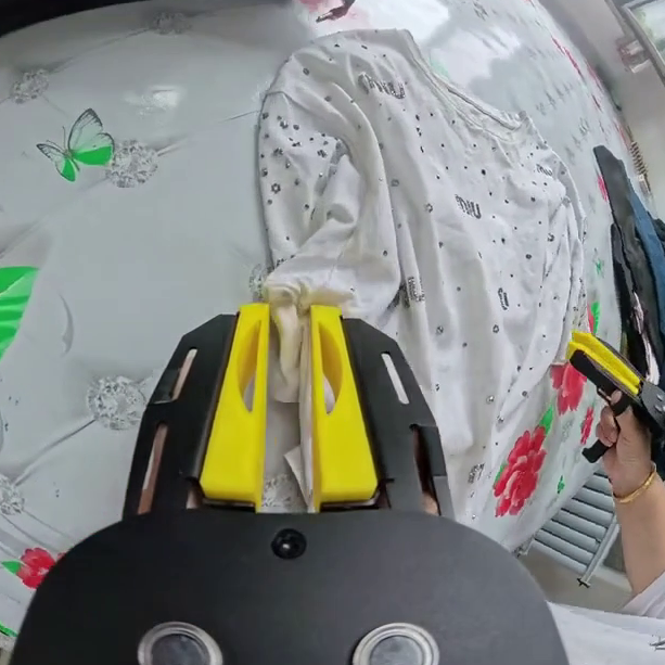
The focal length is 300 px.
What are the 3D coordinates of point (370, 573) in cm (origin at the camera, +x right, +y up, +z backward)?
(0.8, -4.4, -4.6)

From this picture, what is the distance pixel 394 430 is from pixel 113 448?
0.531 ft

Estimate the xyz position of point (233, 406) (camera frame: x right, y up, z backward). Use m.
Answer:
(-0.026, -0.020, -0.078)

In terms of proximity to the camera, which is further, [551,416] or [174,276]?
[551,416]

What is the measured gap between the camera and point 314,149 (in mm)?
189

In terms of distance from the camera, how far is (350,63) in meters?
0.198

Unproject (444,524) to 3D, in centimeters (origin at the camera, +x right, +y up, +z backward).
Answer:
(2.4, -3.9, -5.4)

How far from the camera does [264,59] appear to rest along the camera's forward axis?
0.563ft

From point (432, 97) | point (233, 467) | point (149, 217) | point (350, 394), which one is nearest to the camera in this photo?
point (233, 467)

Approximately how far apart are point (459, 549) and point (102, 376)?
6.98 inches

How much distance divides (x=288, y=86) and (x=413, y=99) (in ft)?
0.448

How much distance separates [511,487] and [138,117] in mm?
524

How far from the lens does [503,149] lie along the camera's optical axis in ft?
1.006

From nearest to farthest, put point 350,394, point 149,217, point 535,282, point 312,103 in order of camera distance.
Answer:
point 350,394
point 149,217
point 312,103
point 535,282

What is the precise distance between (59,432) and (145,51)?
0.263 metres

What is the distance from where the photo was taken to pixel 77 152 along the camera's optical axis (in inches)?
4.73

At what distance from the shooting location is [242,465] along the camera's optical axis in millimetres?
66

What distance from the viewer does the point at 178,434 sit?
6.8cm

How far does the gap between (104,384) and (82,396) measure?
1.6 centimetres

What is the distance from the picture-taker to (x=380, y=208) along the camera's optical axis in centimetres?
19.0

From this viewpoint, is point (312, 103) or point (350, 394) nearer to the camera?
point (350, 394)

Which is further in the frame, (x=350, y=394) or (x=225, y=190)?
(x=225, y=190)

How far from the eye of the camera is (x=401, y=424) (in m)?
0.080
